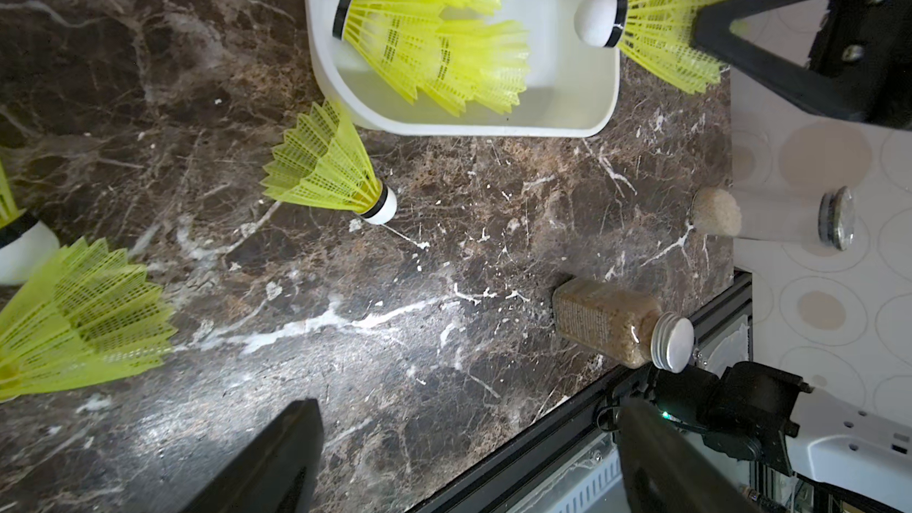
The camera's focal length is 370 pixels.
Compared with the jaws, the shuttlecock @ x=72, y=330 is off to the left.
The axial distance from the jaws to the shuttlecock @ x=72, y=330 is 0.044 metres.
